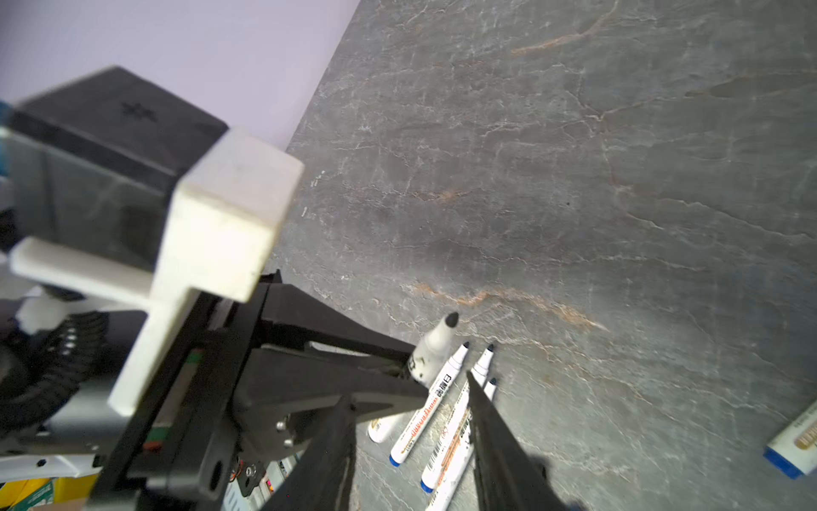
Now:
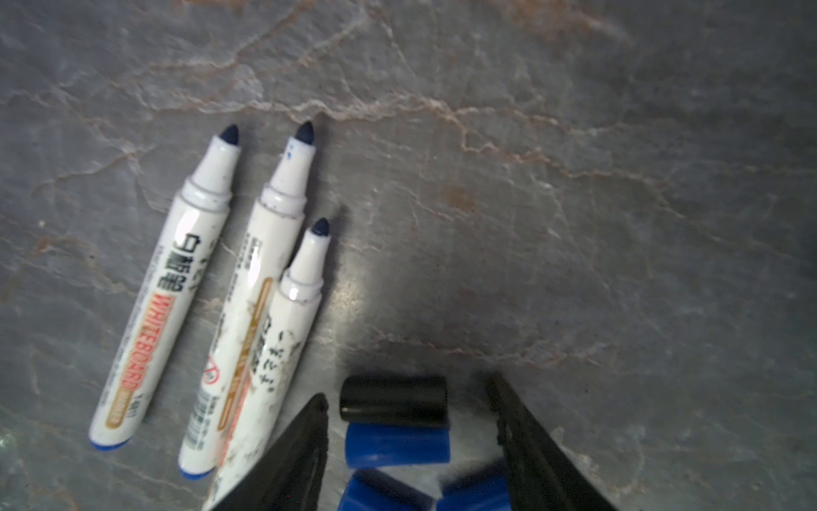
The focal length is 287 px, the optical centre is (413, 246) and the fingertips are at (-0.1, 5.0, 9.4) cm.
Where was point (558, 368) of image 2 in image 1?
[605, 477]
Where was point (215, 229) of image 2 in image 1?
[455, 376]
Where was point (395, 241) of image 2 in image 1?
[521, 392]
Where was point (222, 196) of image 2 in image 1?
[459, 364]
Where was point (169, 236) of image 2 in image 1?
[442, 375]
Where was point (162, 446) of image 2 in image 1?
[407, 477]
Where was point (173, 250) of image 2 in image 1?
[442, 380]
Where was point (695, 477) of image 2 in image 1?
out of view
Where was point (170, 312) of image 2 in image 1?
[434, 405]
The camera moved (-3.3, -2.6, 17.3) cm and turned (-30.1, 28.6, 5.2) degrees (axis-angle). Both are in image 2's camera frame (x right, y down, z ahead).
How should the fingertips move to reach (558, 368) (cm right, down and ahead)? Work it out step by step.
Same point in image 1: (605, 477)
Lens distortion: small
Corrected for the turn = (605, 477) rotated by (30.1, -28.6, -5.2) degrees = (428, 265)
Shift in x = 428 - 558 = -130 px
Pixels from centre = 428 - 413 = 15 px
Depth = (focal length × move right - pixels from centre × move ahead) / shift = (287 × (-3.3) - 15 × 17.3) / (-130) = (-947.1 - 259.5) / (-130) = -1206.6 / (-130) = 9.3 cm
Right of the camera ≈ 4.7 cm
Down from the camera ≈ 3.7 cm
Offset = (right, down, depth) - fingertips = (4.7, 3.7, 9.3) - (-0.1, 5.0, 9.4) = (4.8, -1.3, -0.1) cm
If I closed now, would that point be between the fingertips? maybe
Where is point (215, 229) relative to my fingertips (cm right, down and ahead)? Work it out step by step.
Same point in image 1: (455, 376)
Lens distortion: small
Corrected for the turn = (455, 376) rotated by (30.1, -28.6, -5.2) degrees = (311, 219)
Shift in x = 311 - 215 = 96 px
Pixels from centre = 311 - 413 = -102 px
Depth = (focal length × move right - pixels from centre × move ahead) / shift = (287 × (-3.3) - (-102) × 17.3) / 96 = (-947.1 - (-1764.6)) / 96 = 817.5 / 96 = 8.5 cm
Right of the camera = (x - centre x) × depth / focal length = (215 - 413) × 8.5 / 287 = -5.9 cm
Down from the camera = (y - centre y) × depth / focal length = (229 - 246) × 8.5 / 287 = -0.5 cm
Offset = (right, down, depth) - fingertips = (-5.9, -0.5, 8.5) - (-0.1, 5.0, 9.4) = (-5.8, -5.5, -0.9) cm
If I closed now, would that point be between the fingertips? no
